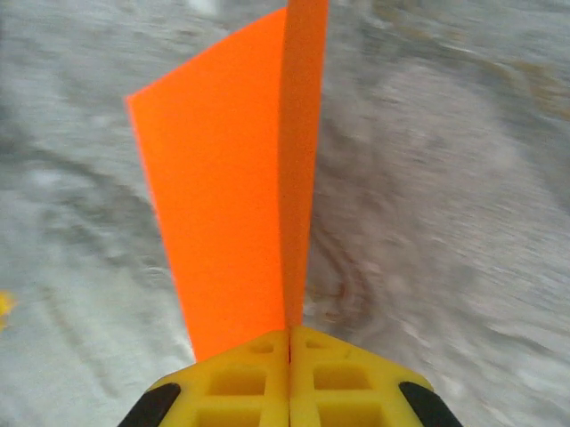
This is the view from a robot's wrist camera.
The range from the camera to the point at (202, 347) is 22.0 cm.
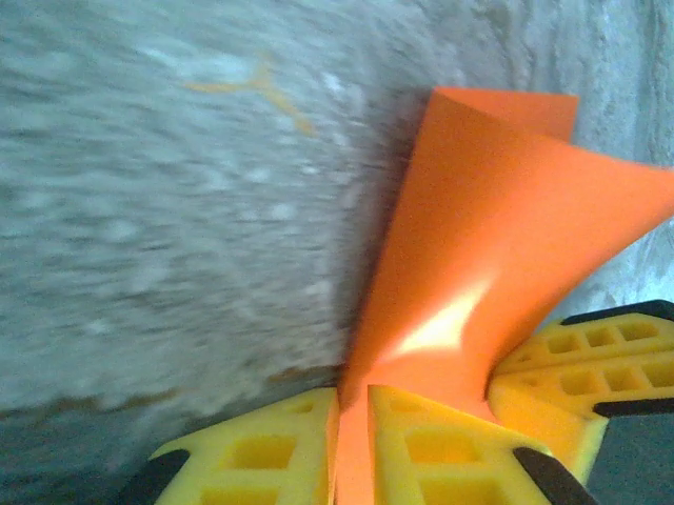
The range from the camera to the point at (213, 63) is 5.5 cm.
